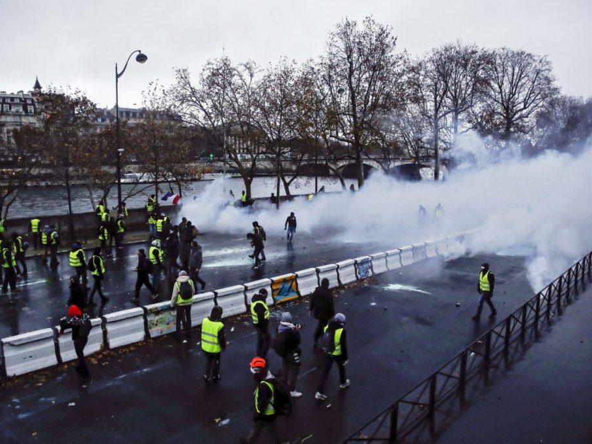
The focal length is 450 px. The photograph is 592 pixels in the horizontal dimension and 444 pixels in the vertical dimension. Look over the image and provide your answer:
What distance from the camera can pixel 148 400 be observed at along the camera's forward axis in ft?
24.4

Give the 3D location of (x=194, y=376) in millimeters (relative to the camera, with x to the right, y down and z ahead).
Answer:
(-1856, 2827, 8231)

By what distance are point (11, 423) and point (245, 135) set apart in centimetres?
2808

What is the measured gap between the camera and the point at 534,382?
7.95 meters

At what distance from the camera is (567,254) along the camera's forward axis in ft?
63.3

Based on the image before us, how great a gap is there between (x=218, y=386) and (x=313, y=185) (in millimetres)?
69956

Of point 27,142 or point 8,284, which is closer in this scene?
point 8,284

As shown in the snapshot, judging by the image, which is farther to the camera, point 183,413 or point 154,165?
point 154,165

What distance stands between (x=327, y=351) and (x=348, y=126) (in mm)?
30534

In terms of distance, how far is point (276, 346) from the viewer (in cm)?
707

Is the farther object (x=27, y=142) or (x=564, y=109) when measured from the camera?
(x=564, y=109)

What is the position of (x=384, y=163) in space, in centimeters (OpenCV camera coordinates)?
(981, -652, 4972)

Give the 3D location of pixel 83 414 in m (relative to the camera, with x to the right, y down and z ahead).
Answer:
(-3.29, 2.98, 6.98)

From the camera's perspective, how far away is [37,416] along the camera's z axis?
6905 mm

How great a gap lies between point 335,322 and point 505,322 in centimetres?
414

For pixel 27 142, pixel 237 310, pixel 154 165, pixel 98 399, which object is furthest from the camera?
pixel 154 165

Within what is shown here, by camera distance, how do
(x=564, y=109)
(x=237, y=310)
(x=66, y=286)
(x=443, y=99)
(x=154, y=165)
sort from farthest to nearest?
(x=564, y=109) > (x=443, y=99) > (x=154, y=165) > (x=66, y=286) > (x=237, y=310)

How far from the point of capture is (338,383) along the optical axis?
26.1ft

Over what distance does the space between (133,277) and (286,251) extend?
7.09 metres

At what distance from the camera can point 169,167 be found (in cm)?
2876

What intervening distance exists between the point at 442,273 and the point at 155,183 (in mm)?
17848

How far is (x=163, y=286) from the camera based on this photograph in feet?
47.1

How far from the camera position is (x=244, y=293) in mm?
11916
